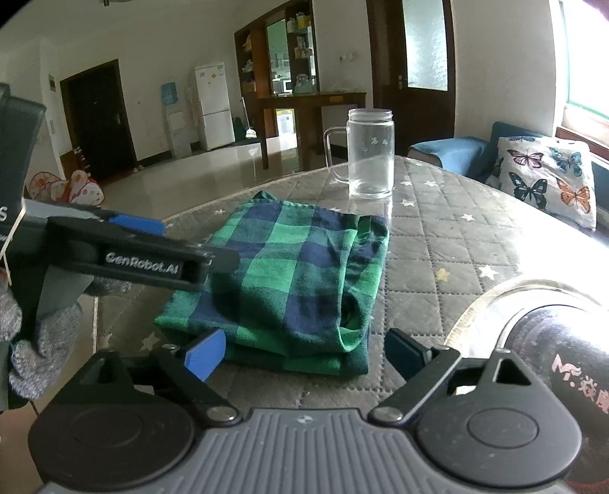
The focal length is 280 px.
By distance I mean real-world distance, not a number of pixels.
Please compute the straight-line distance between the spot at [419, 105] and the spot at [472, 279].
Around 2494 millimetres.
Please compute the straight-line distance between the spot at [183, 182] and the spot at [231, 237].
Around 3179 millimetres.
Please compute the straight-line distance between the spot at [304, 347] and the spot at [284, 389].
Around 37 millimetres.
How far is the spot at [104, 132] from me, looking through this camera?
Around 3362 millimetres.
